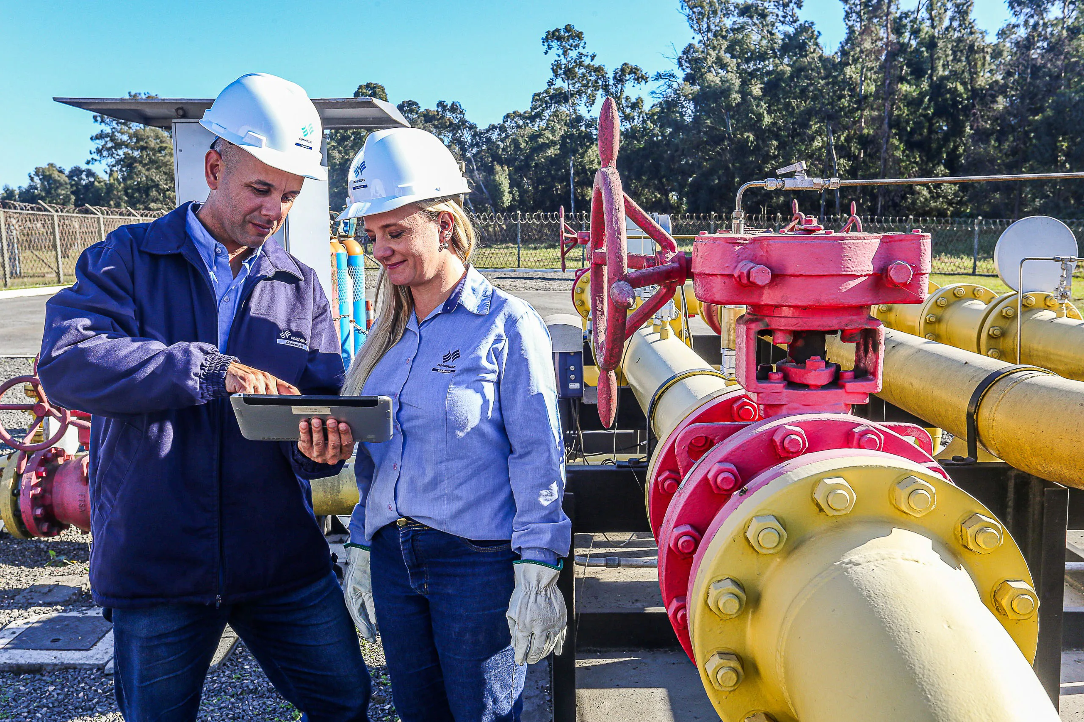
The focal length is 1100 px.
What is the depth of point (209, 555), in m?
2.362
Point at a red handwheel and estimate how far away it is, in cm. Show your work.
Position in the image: (608, 263)
Endpoints: (608, 97), (608, 426)
Size in pixels = 426 - 97 = 329 px
Actual size ≈ 62.6 cm
Distance from the camera = focal length · actual size / size in pixels = 1100 · 62.6 / 329 = 209.3 cm
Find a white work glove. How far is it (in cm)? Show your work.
Position in the image: (535, 613)
Endpoints: (535, 564), (537, 661)
Size in pixels = √((537 - 535)² + (661 - 564)²) = 97 px
Actual size ≈ 20.2 cm
Distance from the camera = focal length · actual size / size in pixels = 1100 · 20.2 / 97 = 229.1 cm
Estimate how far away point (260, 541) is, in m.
2.429
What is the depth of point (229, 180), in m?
2.412
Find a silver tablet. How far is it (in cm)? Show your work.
Position in the image: (308, 406)
Endpoints: (233, 412), (390, 416)
Size in pixels = √((390 - 233)² + (416 - 412)²) = 157 px
Actual size ≈ 31.1 cm
Distance from the camera = focal length · actual size / size in pixels = 1100 · 31.1 / 157 = 217.9 cm
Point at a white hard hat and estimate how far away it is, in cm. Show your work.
Position in the image: (400, 172)
Endpoints: (347, 186), (454, 158)
Size in pixels = √((454 - 347)² + (186 - 158)²) = 111 px
Actual size ≈ 23.9 cm
Distance from the camera = focal length · actual size / size in pixels = 1100 · 23.9 / 111 = 236.8 cm
